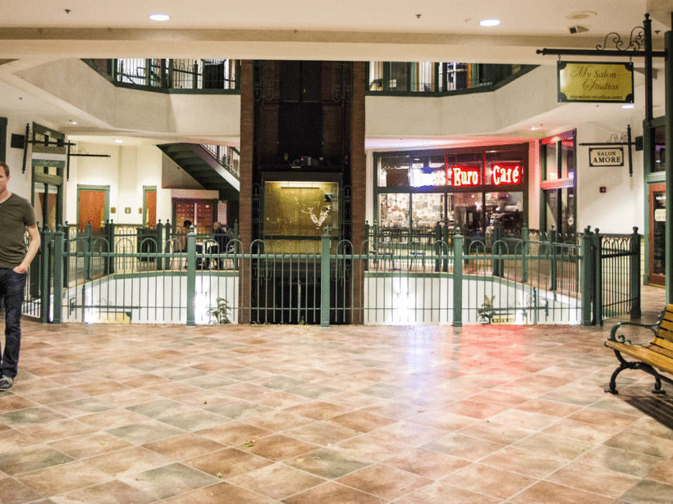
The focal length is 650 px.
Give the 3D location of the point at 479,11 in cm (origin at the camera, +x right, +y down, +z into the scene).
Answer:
(171, -289, 799)

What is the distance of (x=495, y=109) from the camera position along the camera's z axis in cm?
1872

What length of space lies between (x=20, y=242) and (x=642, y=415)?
205 inches

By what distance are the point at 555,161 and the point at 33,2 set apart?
51.4ft

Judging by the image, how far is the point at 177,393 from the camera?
5506 millimetres

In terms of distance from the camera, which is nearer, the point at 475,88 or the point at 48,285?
the point at 48,285

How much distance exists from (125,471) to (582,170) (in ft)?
53.6

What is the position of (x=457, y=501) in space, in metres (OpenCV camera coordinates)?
(0.64, 1.32, 3.51)

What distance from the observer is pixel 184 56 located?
391 inches

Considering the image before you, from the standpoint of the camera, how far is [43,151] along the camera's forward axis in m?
16.7

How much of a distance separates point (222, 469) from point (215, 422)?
0.92m

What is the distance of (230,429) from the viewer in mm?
4594

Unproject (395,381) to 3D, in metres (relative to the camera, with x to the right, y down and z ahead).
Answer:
(0.54, 1.20, 6.11)

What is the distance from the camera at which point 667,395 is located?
5.83m

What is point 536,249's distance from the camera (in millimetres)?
18311

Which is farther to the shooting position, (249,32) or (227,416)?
(249,32)

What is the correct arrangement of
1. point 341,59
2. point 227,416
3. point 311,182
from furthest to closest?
point 311,182 → point 341,59 → point 227,416

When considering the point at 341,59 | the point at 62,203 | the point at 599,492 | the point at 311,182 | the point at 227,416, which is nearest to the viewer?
the point at 599,492

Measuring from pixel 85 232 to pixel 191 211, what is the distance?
408 inches

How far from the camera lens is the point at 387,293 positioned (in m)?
16.9

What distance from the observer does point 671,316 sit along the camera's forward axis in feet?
18.6

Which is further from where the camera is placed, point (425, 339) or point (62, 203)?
point (62, 203)

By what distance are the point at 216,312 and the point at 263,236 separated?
90.3 inches
